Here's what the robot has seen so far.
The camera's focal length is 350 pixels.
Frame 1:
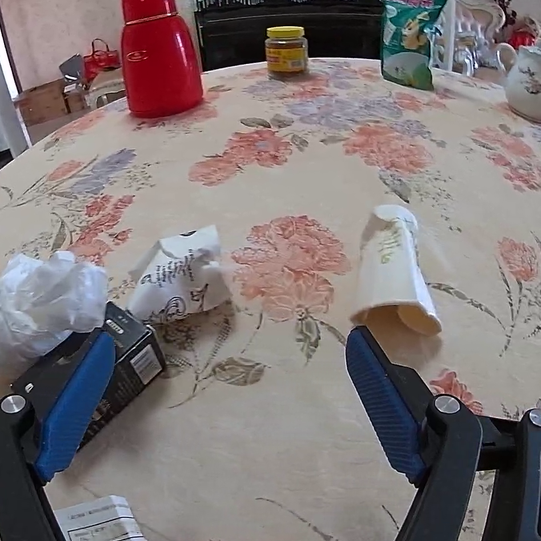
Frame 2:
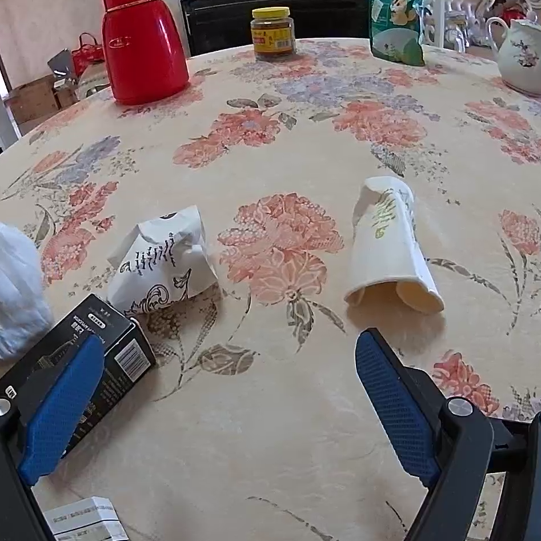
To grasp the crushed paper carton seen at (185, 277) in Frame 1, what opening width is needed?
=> Approximately 56 mm
